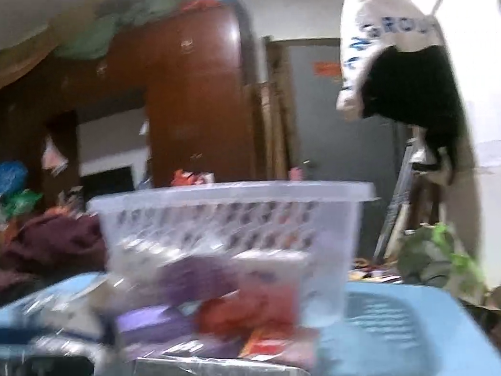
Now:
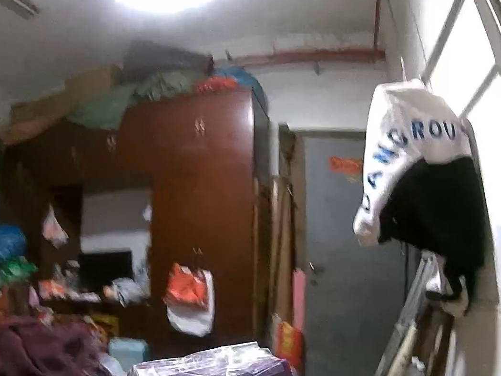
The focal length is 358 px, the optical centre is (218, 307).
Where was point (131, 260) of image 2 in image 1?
[131, 175]
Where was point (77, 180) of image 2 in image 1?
[70, 109]
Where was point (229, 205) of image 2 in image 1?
[221, 111]
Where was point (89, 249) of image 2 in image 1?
[89, 171]
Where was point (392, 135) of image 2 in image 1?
[366, 29]
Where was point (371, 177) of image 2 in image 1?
[348, 62]
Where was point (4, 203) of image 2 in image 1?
[0, 144]
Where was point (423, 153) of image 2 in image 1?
[395, 42]
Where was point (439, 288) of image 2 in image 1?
[423, 159]
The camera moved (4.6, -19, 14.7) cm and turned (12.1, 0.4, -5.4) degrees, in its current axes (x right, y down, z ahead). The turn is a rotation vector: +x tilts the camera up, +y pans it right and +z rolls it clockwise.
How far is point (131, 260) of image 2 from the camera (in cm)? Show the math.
Match in image 1: (131, 175)
Lens distortion: too large to triangulate
Estimated depth ≈ 303.8 cm
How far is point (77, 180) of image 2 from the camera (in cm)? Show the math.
Match in image 1: (70, 109)
Lens distortion: too large to triangulate
Estimated depth ≈ 281.9 cm
